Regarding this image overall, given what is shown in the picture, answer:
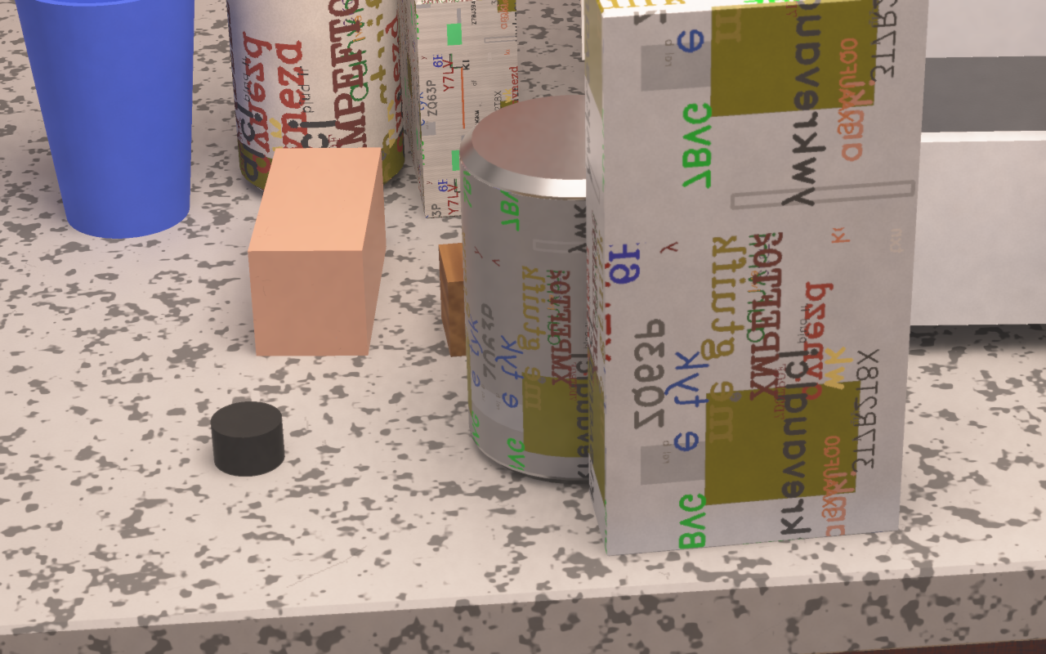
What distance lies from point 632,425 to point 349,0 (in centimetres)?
27.9

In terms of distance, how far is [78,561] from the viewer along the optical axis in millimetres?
804

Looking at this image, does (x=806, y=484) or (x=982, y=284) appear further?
(x=982, y=284)

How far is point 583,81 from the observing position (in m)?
1.13

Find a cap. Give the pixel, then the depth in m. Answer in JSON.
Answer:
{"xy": [248, 438], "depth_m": 0.839}

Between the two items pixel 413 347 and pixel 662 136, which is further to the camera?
pixel 413 347

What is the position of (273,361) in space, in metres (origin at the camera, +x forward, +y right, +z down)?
(0.915, -0.089, 0.012)

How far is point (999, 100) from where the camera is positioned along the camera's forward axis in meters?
1.06

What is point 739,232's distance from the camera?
0.75m

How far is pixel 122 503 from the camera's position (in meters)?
0.83

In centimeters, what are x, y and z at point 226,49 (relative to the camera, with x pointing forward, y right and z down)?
(117.6, -13.6, -12.8)

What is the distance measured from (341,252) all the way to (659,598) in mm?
189

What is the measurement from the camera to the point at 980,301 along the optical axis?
0.90 metres

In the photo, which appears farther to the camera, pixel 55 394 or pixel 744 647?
pixel 55 394

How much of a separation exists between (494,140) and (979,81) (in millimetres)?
341

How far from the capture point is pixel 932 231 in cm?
88.3

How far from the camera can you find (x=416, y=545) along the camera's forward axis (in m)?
0.81

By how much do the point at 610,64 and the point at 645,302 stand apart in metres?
0.08
